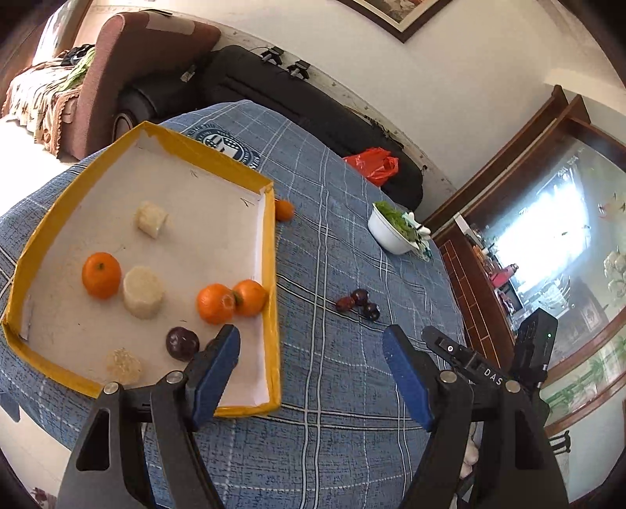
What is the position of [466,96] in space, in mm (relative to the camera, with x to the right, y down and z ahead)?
(1225, -1323, 1267)

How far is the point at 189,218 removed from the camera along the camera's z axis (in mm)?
257

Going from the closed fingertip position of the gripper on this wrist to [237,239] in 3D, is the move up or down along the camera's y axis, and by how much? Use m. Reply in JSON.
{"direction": "up", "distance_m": 0.065}

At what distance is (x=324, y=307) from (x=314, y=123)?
1418 mm

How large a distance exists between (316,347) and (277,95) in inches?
60.57

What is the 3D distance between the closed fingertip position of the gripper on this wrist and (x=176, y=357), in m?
0.11

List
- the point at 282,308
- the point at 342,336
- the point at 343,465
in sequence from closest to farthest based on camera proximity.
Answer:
the point at 343,465 < the point at 282,308 < the point at 342,336

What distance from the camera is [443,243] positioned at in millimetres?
1499

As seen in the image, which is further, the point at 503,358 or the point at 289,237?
the point at 503,358

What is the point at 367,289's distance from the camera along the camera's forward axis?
41.0 centimetres

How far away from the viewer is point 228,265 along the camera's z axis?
10.26 inches

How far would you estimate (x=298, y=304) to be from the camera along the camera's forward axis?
0.976 feet

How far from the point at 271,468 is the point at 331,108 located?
1713mm

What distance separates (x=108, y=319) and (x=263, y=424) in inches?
6.24

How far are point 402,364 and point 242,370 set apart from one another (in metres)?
0.16

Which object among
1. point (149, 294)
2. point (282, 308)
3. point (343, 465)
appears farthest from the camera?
point (282, 308)

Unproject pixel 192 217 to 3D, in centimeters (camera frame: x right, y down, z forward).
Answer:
(-14.4, -5.5, 26.1)

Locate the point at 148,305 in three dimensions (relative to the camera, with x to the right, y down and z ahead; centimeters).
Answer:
(-12.5, 3.2, 15.1)

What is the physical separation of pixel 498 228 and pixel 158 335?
1995mm

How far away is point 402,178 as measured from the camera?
1.57 metres

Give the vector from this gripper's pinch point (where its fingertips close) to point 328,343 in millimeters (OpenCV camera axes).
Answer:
(20, 63, 152)

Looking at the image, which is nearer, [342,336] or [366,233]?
[342,336]

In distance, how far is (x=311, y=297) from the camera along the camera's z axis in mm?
318

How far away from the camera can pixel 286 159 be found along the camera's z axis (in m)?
0.53

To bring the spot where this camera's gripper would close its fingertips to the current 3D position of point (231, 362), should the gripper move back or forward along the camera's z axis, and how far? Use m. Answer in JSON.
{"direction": "back", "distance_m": 0.035}

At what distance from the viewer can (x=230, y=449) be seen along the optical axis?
0.14 metres

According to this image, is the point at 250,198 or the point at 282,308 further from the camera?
the point at 250,198
